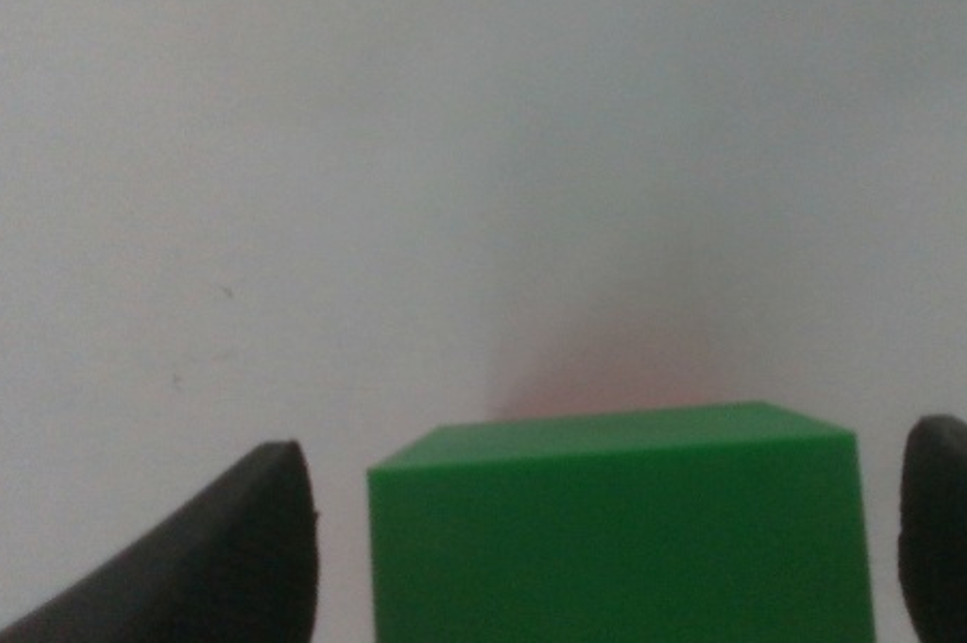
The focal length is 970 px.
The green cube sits 11 millimeters from the gripper's fingertips.
